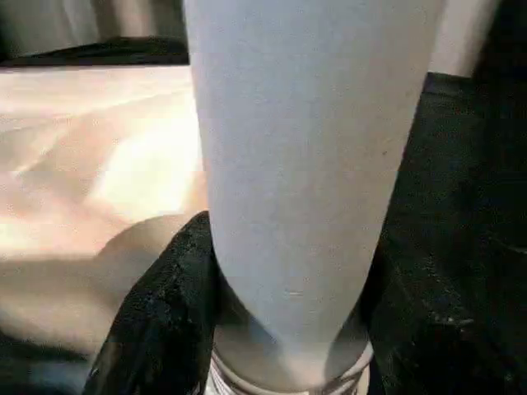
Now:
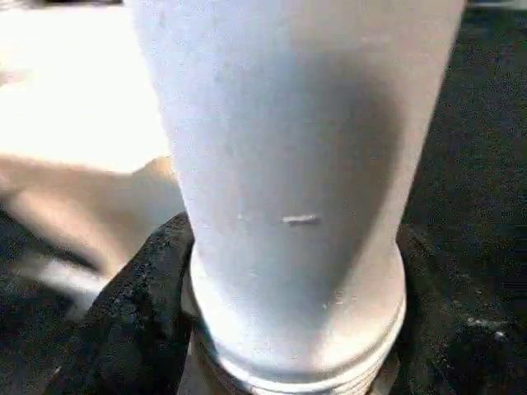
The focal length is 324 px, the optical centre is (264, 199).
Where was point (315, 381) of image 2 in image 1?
out of view
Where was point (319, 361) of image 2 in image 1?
out of view
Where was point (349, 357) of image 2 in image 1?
out of view
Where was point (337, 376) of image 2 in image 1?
out of view
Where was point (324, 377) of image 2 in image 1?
out of view
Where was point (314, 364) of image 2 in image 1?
out of view
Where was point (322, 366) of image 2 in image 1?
out of view
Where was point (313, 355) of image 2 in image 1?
out of view
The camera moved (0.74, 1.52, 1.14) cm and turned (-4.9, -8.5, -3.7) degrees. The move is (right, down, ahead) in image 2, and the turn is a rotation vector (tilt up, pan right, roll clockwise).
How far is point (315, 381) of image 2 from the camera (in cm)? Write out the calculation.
In image 1: out of view, so can't triangulate
Depth by eye: about 7.1 cm
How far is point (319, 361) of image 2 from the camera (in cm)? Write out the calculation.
In image 1: out of view, so can't triangulate
Depth by eye: about 6.9 cm
